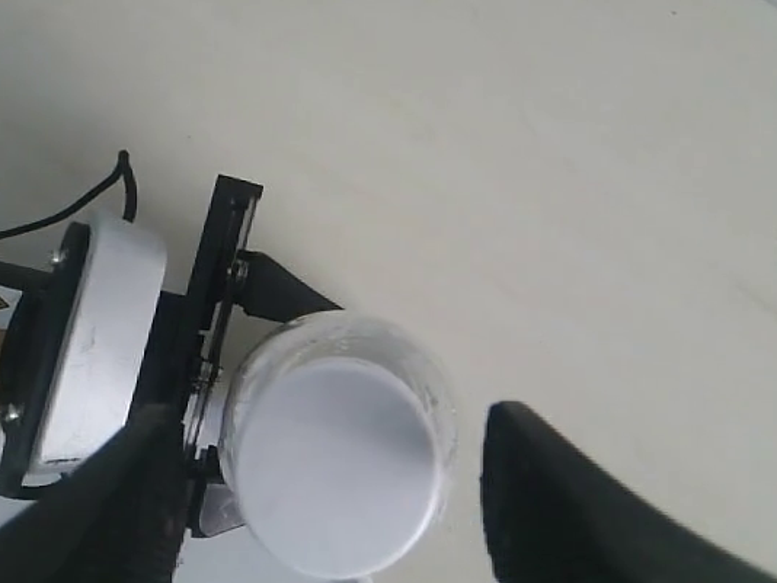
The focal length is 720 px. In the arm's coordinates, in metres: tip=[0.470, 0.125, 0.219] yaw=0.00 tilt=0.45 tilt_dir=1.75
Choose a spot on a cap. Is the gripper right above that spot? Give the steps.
Cap: at (333, 467)
Spot straight below the gripper: (339, 453)
Error right in the image ≈ -0.001 m
Error up in the image ≈ -0.002 m
Image right, in the arm's axes = (cos(yaw), sin(yaw)) = (cos(0.00), sin(0.00)) = (1.000, 0.000)
Image up, in the arm's axes = (-sin(yaw), cos(yaw)) = (0.000, 1.000)
Move = error right · image right + error up · image up = -0.001 · (1.000, 0.000) + (-0.002) · (0.000, 1.000) = (-0.001, -0.002) m
Goal = tip + move = (0.470, 0.125) + (-0.001, -0.002) = (0.469, 0.123) m
Length of the move = √((-0.001)² + (-0.002)²) = 0.002 m
Lined up (within 0.02 m)? 0.002 < 0.02, so yes
